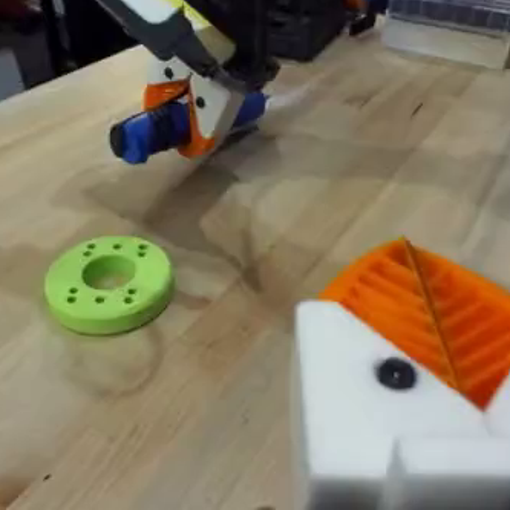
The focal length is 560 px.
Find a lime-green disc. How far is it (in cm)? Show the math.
Location: (111, 277)
Opposite edges: (45, 286), (172, 286)
Size in pixels = 172 − 45 = 127 px
Actual size ≈ 8.7 cm
Depth = focal length × actual size / size in pixels = 560 × 8.7 / 127 = 38.4 cm
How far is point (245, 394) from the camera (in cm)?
34.5
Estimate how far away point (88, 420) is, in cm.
32.7
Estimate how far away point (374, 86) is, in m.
0.73
